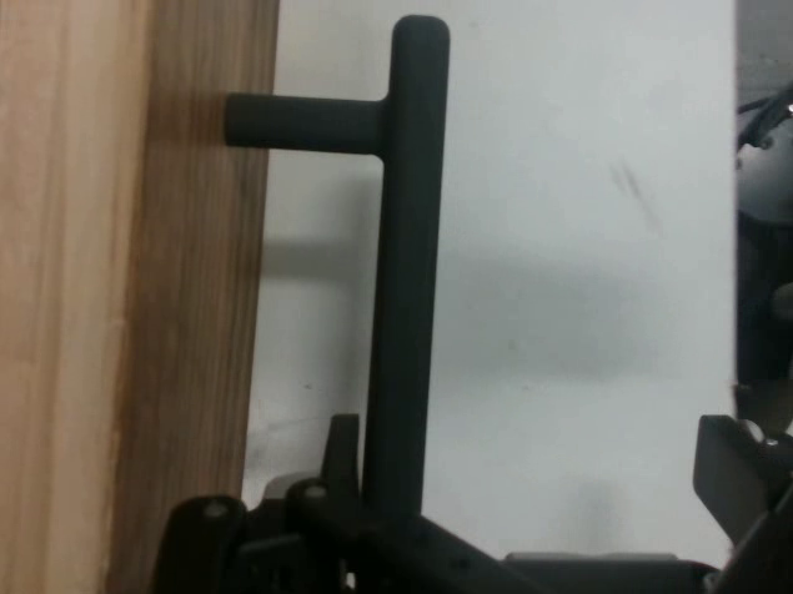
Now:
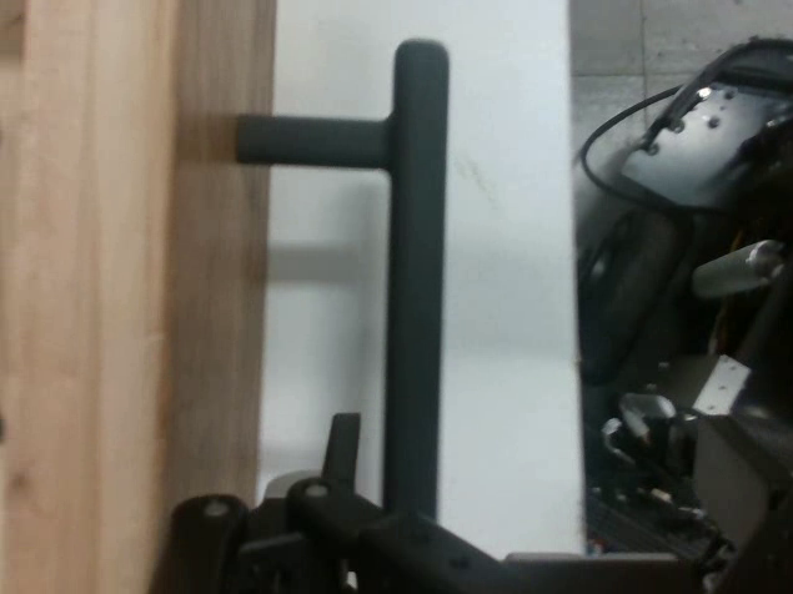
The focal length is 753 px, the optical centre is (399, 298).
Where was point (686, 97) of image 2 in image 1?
[774, 112]
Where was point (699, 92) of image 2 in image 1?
[789, 108]
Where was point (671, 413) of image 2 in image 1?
[759, 438]
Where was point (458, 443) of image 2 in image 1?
[608, 465]
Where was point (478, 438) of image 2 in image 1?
[629, 461]
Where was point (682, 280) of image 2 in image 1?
[762, 300]
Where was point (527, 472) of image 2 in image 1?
[681, 499]
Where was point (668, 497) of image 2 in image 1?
hidden
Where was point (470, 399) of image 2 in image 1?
[620, 420]
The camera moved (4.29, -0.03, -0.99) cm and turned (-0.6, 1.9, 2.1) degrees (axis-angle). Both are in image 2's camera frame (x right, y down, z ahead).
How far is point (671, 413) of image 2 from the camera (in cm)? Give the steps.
In image 1: (759, 438)
Lens distortion: small
With the camera's turn undone = (759, 438) rotated by (0.6, -1.9, -2.1) degrees = (733, 415)
Shift in x = 733 − 671 = 62 px
Pixels from centre = 733 − 399 = 334 px
Depth = (focal length × move right − pixels from centre × move ahead) ÷ shift = (753 × 4.29 − 334 × (-0.99)) ÷ 62 = (3230.37 − (-330.66)) ÷ 62 = 3561.03 ÷ 62 = 57.4 cm
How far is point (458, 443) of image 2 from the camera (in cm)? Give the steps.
In image 1: (608, 465)
Lens distortion: small
With the camera's turn undone = (608, 465) rotated by (0.6, -1.9, -2.1) degrees = (587, 448)
Shift in x = 587 − 458 = 129 px
Pixels from centre = 587 − 399 = 188 px
Depth = (focal length × move right − pixels from centre × move ahead) ÷ shift = (753 × 4.29 − 188 × (-0.99)) ÷ 129 = (3230.37 − (-186.12)) ÷ 129 = 3416.49 ÷ 129 = 26.5 cm
